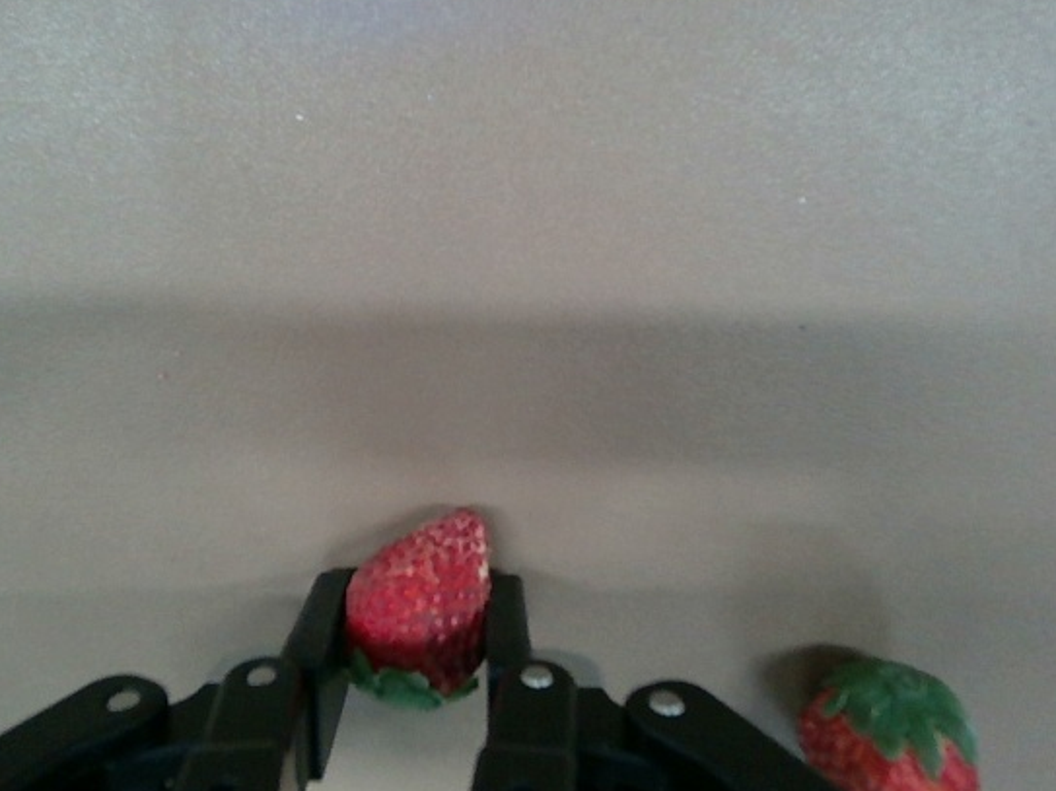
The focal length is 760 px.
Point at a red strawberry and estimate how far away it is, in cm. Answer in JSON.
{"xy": [419, 620], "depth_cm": 13.6}
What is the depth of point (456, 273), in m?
0.146
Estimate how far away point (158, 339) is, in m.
0.146
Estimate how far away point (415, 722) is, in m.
0.163
